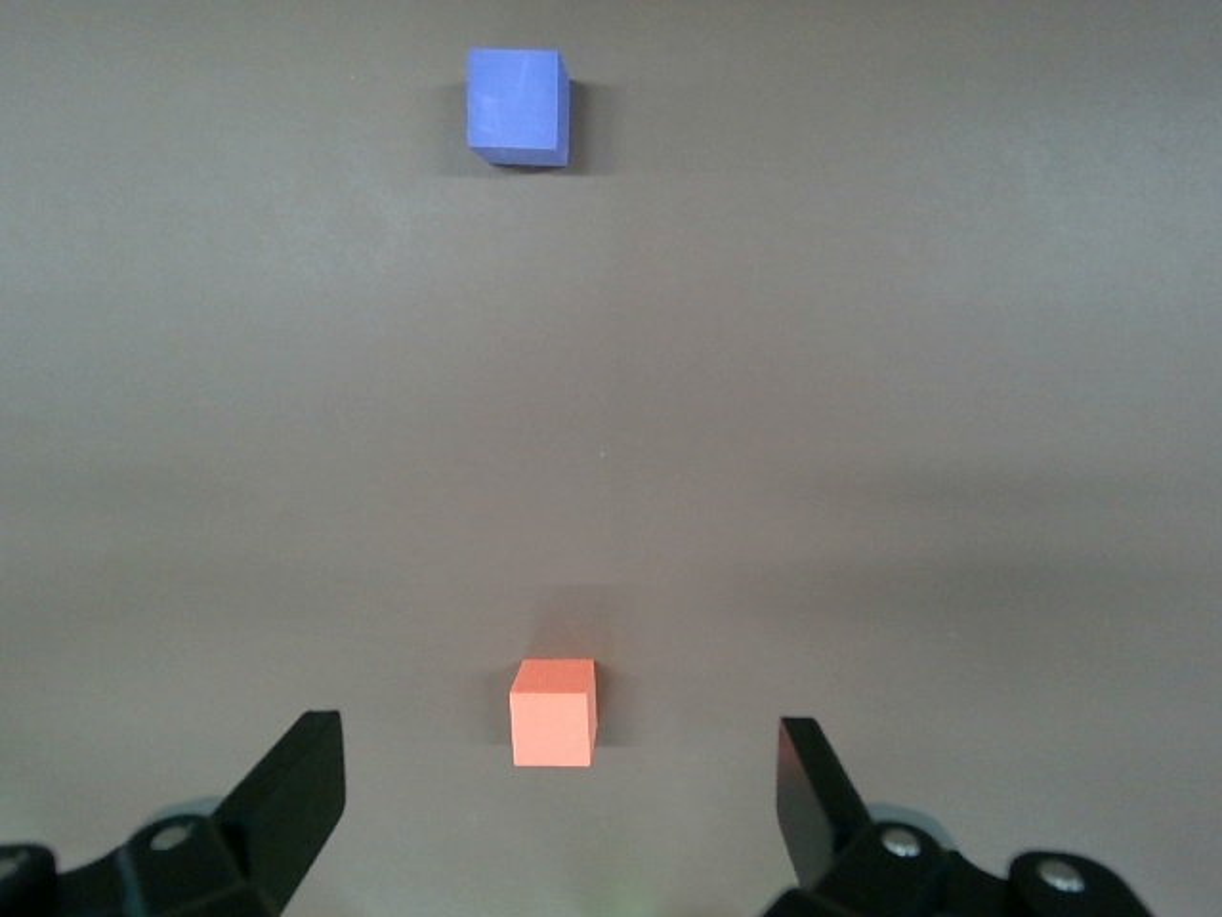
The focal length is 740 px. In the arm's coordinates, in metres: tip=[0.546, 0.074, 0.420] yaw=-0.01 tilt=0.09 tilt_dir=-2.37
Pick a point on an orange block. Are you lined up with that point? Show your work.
Orange block: pixel (554, 707)
Where the gripper would land: (631, 439)
Error right in the image ≈ -0.059 m
Error up in the image ≈ -0.200 m
Image right, in the arm's axes = (cos(yaw), sin(yaw)) = (cos(-0.01), sin(-0.01)) = (1.000, -0.010)
Image up, in the arm's axes = (-sin(yaw), cos(yaw)) = (0.010, 1.000)
Move = error right · image right + error up · image up = -0.059 · (1.000, -0.010) + (-0.200) · (0.010, 1.000) = (-0.061, -0.199) m
Goal = tip + move = (0.546, 0.074) + (-0.061, -0.199) = (0.485, -0.125) m
Distance to move = √((-0.061)² + (-0.199)²) = 0.208 m
Lined up (within 0.02 m)? 0.208 ≥ 0.02, so no
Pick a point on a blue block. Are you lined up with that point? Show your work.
Blue block: pixel (516, 86)
Where the gripper would land: (631, 439)
Error right in the image ≈ -0.069 m
Error up in the image ≈ 0.242 m
Image right, in the arm's axes = (cos(yaw), sin(yaw)) = (cos(-0.01), sin(-0.01)) = (1.000, -0.010)
Image up, in the arm's axes = (-sin(yaw), cos(yaw)) = (0.010, 1.000)
Move = error right · image right + error up · image up = -0.069 · (1.000, -0.010) + 0.242 · (0.010, 1.000) = (-0.067, 0.243) m
Goal = tip + move = (0.546, 0.074) + (-0.067, 0.243) = (0.479, 0.317) m
Distance to move = √((-0.067)² + 0.243²) = 0.252 m
Lined up (within 0.02 m)? 0.252 ≥ 0.02, so no
